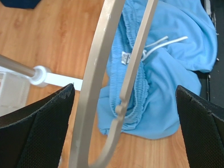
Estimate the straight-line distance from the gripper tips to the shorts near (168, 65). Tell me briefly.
That's about 0.267 m.
